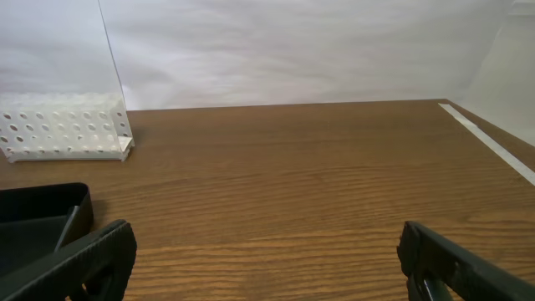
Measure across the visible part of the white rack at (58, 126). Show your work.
Actual size ~ 10.2 cm
Opposite edges: (66, 94), (66, 159)
Size in pixels = 159 - 94 = 65 px
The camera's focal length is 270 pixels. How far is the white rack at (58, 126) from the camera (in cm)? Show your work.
Distance = focal length * actual size / size in pixels = 270 * 10.2 / 65 = 42.4 cm
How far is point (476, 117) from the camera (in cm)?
61.3
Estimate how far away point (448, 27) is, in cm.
59.8
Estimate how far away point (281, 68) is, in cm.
60.0
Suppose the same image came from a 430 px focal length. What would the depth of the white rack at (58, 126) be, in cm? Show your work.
Distance = focal length * actual size / size in pixels = 430 * 10.2 / 65 = 67.5 cm
